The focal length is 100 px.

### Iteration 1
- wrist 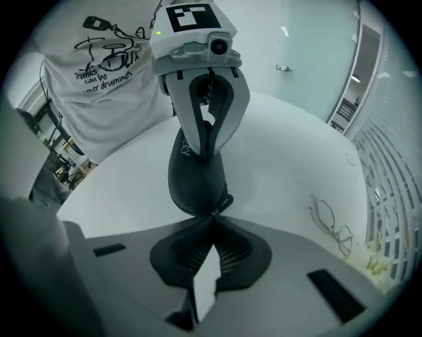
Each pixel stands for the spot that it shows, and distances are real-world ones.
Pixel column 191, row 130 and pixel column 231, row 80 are 8 centimetres apart.
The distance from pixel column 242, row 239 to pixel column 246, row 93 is 15 centimetres.

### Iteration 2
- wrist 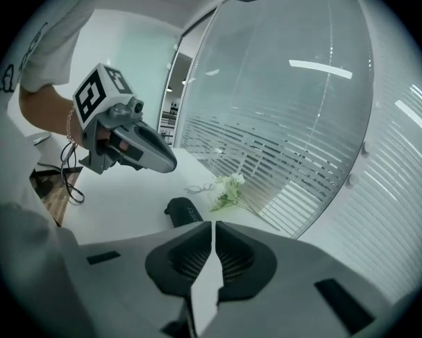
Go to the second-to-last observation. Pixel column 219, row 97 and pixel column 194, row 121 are 5 centimetres apart.
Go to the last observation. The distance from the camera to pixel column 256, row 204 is 40 centimetres.
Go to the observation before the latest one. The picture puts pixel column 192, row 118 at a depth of 9 centimetres.
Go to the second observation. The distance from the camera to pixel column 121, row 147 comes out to 12 centimetres.
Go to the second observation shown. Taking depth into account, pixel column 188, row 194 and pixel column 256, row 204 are 28 centimetres apart.
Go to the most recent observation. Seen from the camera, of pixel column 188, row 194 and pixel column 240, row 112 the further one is pixel column 240, row 112.
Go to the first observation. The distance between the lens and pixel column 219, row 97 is 11 centimetres.
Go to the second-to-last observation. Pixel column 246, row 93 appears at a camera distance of 10 centimetres.
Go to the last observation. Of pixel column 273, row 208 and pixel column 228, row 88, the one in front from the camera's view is pixel column 273, row 208.
